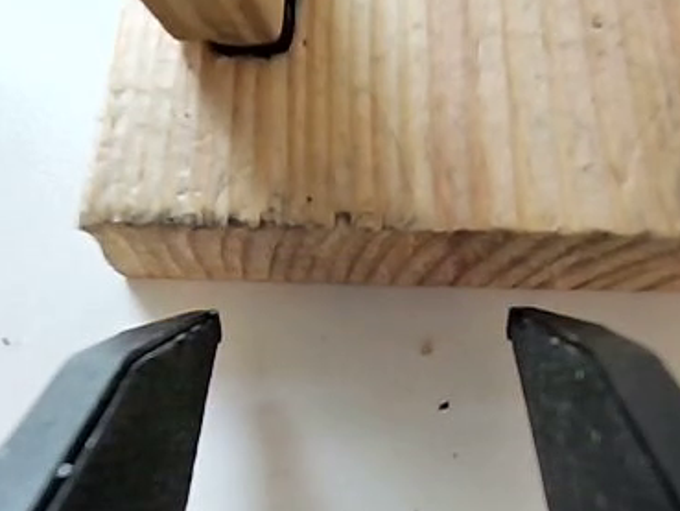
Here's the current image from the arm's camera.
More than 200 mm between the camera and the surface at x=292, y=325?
no

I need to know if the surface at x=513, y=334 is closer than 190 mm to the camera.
yes

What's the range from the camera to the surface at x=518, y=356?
Maybe 89 mm.

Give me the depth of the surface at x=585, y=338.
Maybe 73 mm.

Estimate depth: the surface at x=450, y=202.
Estimated at 92 mm.

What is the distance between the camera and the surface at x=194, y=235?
99 mm from the camera.

